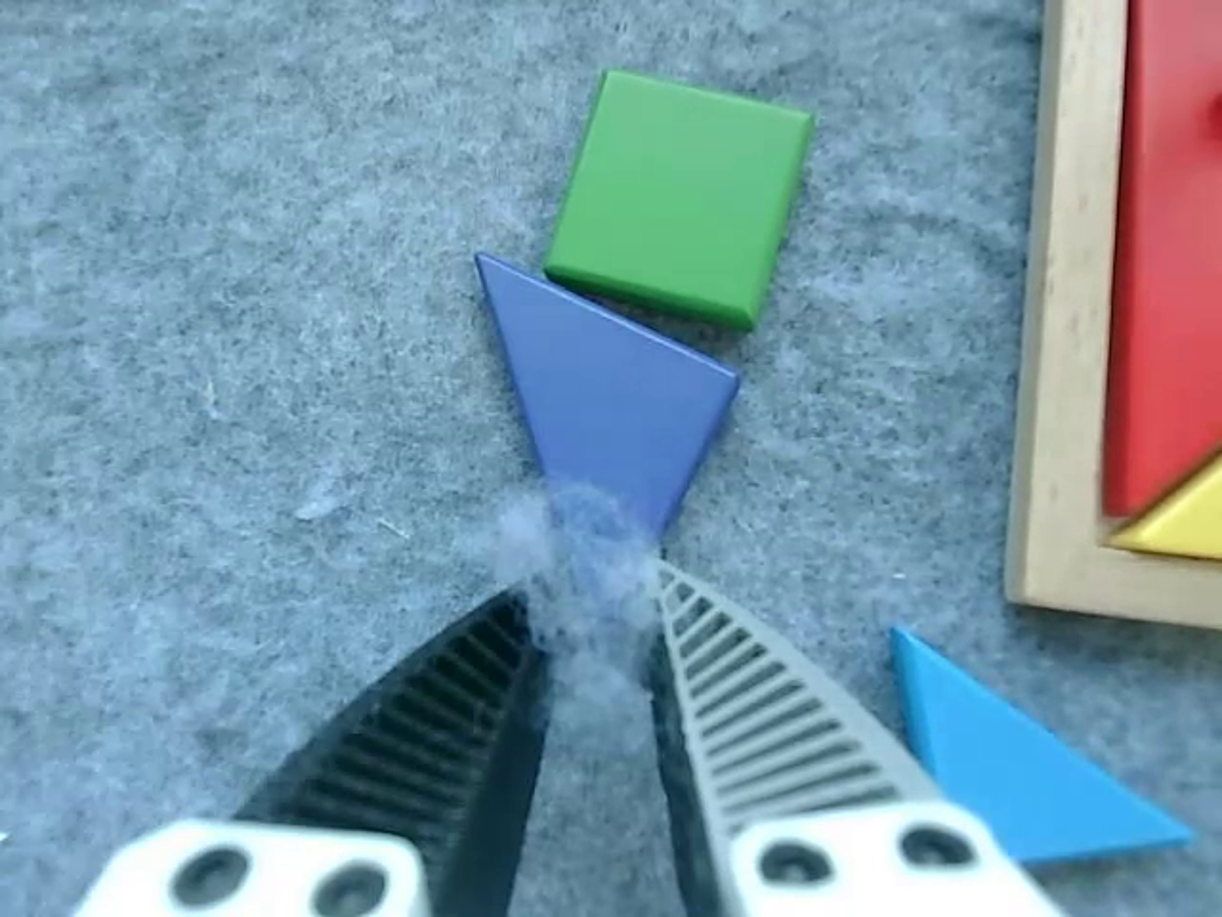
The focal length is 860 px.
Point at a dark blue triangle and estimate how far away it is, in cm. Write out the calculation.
Pixel: (611, 392)
Opposite edges: (537, 463), (612, 313)
Size in pixels = sqrt((612 - 537)^2 + (463 - 313)^2) = 168 px
Physical size ≈ 2.6 cm
Depth = focal length * physical size / size in pixels = 860 * 2.6 / 168 = 13.3 cm
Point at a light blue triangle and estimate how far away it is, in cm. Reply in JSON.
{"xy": [1012, 755], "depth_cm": 11.7}
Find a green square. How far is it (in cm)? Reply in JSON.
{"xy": [676, 193], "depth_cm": 13.3}
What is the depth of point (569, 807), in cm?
13.1
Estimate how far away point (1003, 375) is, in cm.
13.4
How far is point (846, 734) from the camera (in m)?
0.088
